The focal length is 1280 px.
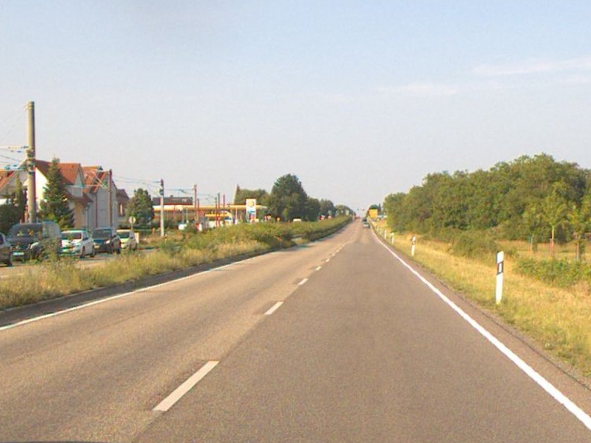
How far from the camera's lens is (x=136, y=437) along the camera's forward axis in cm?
980

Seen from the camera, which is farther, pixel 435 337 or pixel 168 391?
pixel 435 337

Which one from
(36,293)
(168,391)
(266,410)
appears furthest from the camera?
(36,293)

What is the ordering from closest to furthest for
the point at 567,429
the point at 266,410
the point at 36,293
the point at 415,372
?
the point at 567,429 < the point at 266,410 < the point at 415,372 < the point at 36,293

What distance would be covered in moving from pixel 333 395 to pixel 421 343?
6.29 m

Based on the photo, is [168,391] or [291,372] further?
[291,372]

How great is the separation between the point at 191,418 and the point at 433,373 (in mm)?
4475

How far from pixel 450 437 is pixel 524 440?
59 cm

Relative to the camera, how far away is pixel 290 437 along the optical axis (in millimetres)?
9880

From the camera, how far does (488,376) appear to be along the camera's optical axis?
47.1 ft

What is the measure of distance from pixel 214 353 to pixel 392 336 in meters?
3.88

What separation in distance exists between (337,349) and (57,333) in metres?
4.64

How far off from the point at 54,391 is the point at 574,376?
19.6 feet

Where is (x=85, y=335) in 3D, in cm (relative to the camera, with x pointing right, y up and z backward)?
(-313, -162, -1932)

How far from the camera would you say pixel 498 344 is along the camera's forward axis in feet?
60.8

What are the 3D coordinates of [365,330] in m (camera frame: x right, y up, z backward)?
(1.15, -1.70, -20.94)

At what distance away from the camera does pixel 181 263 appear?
43756 mm

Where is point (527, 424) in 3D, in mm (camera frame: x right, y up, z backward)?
(1953, -1631, -10656)

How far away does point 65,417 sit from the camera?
10.8 meters

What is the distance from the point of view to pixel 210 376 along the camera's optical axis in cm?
1403

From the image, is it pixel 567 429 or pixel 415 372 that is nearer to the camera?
pixel 567 429

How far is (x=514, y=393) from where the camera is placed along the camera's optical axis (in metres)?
12.6

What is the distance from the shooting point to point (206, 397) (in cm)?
1224
